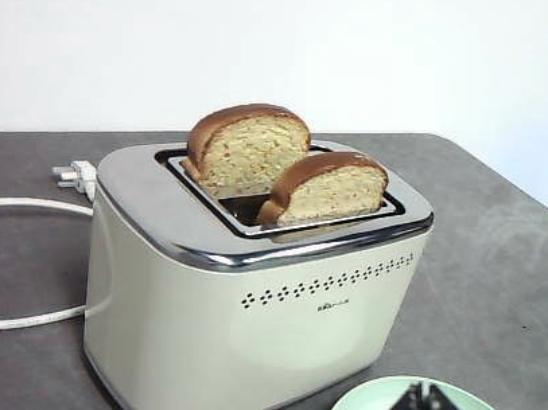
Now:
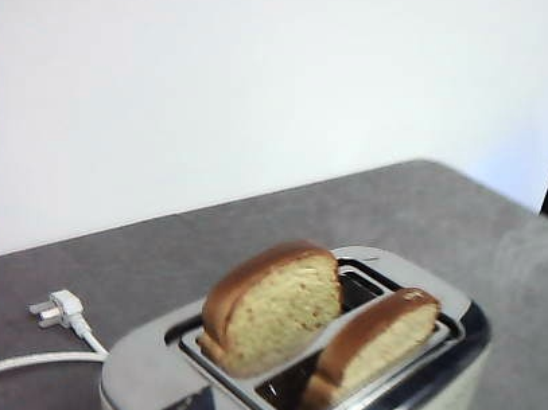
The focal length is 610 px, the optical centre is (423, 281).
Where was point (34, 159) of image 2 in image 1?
[79, 48]
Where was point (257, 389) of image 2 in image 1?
[221, 201]
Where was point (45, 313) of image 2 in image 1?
[64, 175]
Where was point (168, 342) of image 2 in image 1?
[158, 161]
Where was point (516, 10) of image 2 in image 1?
[541, 10]
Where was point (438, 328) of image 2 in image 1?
[385, 204]
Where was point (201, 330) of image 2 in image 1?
[185, 157]
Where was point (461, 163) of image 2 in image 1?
[471, 148]
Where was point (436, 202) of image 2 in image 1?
[437, 169]
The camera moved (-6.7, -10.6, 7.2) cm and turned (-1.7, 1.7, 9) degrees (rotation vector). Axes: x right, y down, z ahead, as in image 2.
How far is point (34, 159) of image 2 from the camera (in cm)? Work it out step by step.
In image 1: (79, 48)
Lens distortion: small
Without the rotation = (79, 48) rotated by (1.7, -1.7, -9) degrees = (16, 83)
Shift in y = 83 - 159 = -76 px
Pixels from centre = 83 - 281 = -198 px
Depth = (focal length * move down - pixels from centre * move ahead) / shift = (610 * (-10.6) - (-198) * 7.2) / (-76) = (-6466 - (-1425.6)) / (-76) = -5040.4 / (-76) = 66.3 cm
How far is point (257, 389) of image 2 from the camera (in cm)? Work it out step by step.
In image 1: (221, 201)
Lens distortion: small
Without the rotation = (221, 201) rotated by (1.7, -1.7, -9) degrees = (188, 216)
Shift in y = 216 - 389 = -173 px
Pixels from centre = 216 - 281 = -65 px
Depth = (focal length * move down - pixels from centre * move ahead) / shift = (610 * (-10.6) - (-65) * 7.2) / (-173) = (-6466 - (-468)) / (-173) = -5998 / (-173) = 34.7 cm
